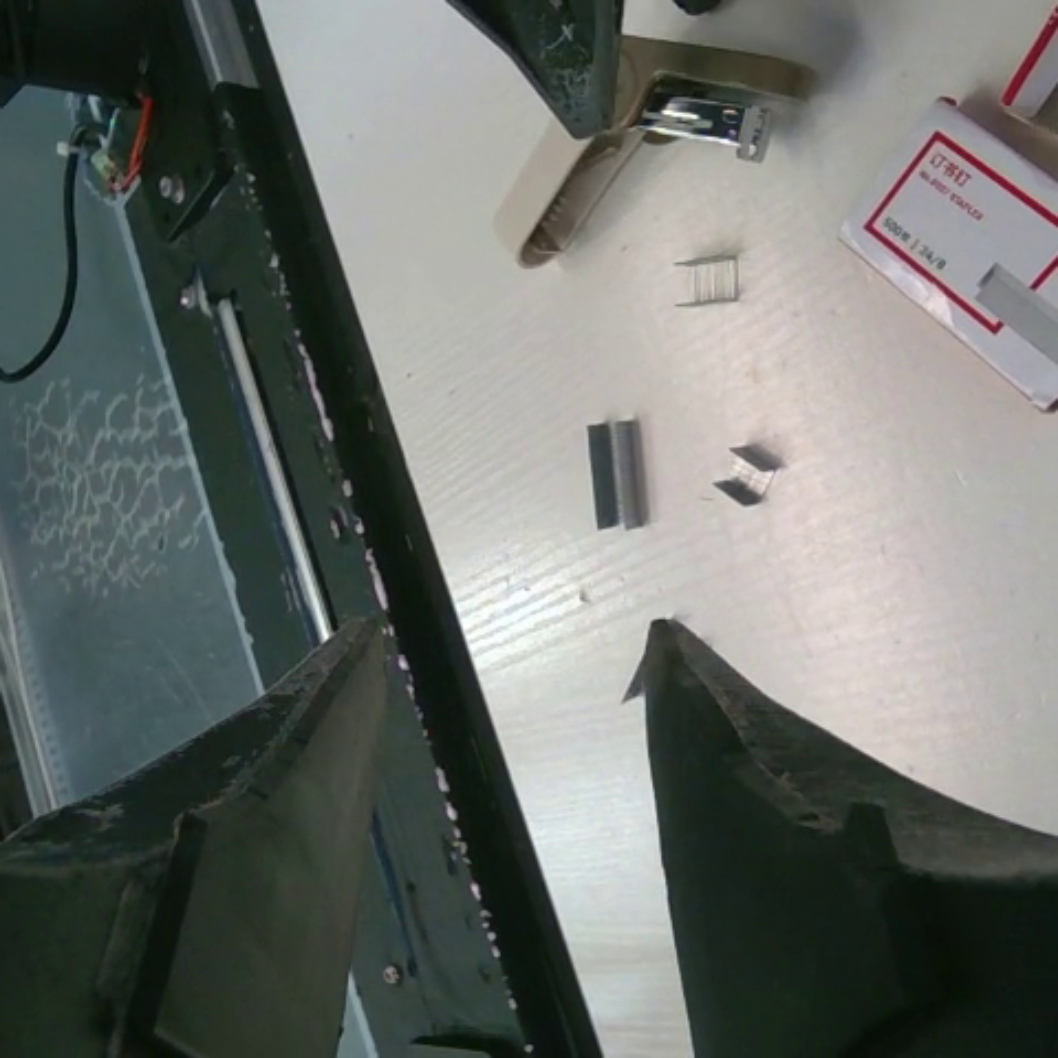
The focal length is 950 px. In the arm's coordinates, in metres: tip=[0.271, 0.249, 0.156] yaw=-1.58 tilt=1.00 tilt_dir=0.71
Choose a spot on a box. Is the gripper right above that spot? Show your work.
Box: pixel (1039, 281)
Going straight down, the gripper lands at: (907, 515)
Gap right in the image ≈ 0.030 m
Gap up in the image ≈ 0.058 m
Image right, in the arm's axes = (cos(yaw), sin(yaw)) = (cos(-1.58), sin(-1.58)) = (-0.009, -1.000)
Image up, in the arm's axes = (-sin(yaw), cos(yaw)) = (1.000, -0.009)
Move = gap right * image right + gap up * image up = 0.030 * (-0.009, -1.000) + 0.058 * (1.000, -0.009) = (0.058, -0.031) m
Goal = tip + move = (0.271, 0.249) + (0.058, -0.031) = (0.329, 0.218) m
Distance to move = sqrt(0.058^2 + (-0.031)^2) = 0.066 m
Lined up (within 0.02 m)? 0.066 >= 0.02, so no
